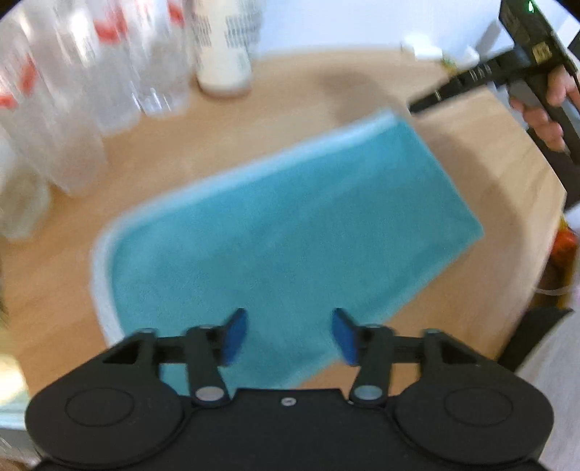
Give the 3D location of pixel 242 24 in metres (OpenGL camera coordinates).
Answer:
(-0.042, 0.188, -0.173)

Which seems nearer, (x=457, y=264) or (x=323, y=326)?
(x=323, y=326)

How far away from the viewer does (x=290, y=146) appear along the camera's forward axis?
0.876 ft

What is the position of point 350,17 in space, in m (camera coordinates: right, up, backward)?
(0.089, 0.337, -0.292)

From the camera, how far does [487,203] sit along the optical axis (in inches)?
11.09

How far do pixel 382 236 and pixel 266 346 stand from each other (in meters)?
0.136

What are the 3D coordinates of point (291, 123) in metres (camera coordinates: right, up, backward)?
(0.000, 0.135, -0.284)

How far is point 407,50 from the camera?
1.330ft

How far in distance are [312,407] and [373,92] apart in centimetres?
40.6

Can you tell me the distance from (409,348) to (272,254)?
0.463 ft

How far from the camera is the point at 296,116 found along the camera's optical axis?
0.953ft

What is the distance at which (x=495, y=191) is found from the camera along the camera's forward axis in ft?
0.972

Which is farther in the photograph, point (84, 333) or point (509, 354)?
point (509, 354)

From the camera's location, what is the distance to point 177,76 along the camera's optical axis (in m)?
0.193

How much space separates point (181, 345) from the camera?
0.269 feet

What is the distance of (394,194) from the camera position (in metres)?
0.256

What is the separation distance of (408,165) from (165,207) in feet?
0.842

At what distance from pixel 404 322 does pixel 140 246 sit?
0.732ft

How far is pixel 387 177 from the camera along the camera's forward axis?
10.43 inches

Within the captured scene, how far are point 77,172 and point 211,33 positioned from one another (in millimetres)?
172

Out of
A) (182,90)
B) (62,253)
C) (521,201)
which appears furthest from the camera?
(521,201)

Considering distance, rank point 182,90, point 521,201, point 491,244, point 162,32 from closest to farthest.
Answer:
point 162,32, point 182,90, point 491,244, point 521,201

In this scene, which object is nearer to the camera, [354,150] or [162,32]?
[162,32]
